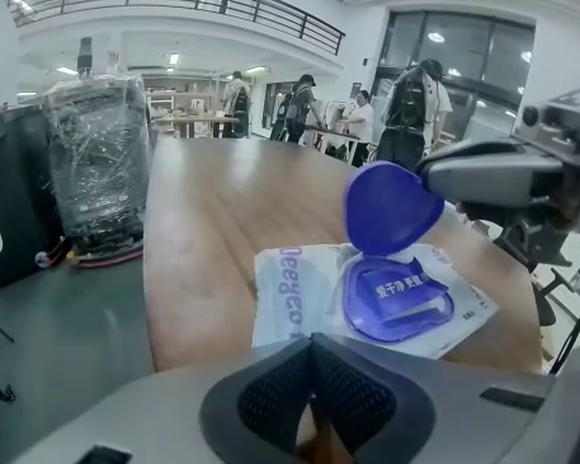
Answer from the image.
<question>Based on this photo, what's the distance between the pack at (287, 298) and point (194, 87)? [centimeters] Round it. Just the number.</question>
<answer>461</answer>
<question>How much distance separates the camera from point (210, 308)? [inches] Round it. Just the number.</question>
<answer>5</answer>
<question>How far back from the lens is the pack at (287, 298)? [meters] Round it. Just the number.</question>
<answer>0.12</answer>
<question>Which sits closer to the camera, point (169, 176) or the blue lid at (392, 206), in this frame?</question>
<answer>blue lid at (392, 206)</answer>
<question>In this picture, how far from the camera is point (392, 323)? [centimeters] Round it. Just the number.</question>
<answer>11</answer>
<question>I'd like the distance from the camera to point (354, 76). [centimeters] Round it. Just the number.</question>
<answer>380</answer>
